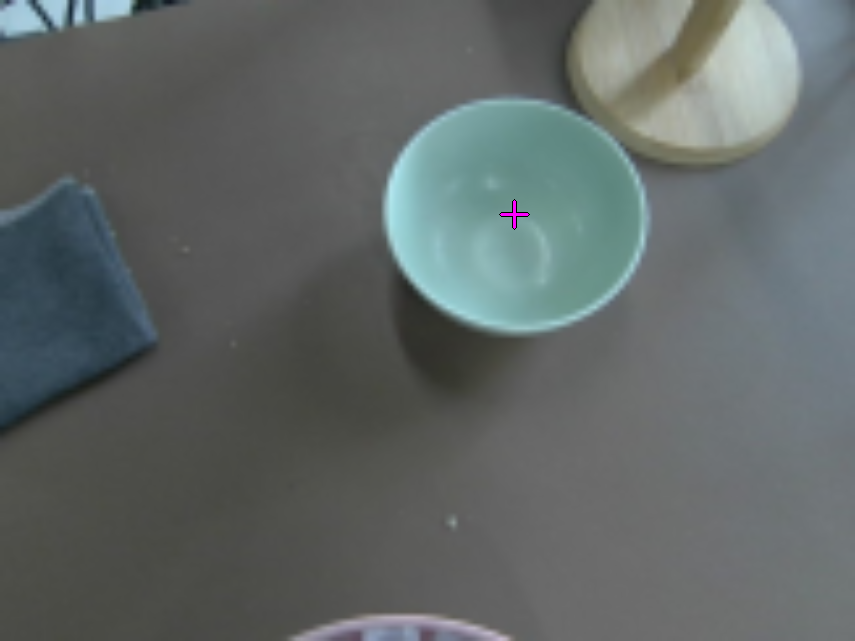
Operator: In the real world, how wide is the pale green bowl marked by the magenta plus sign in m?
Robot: Approximately 0.133 m
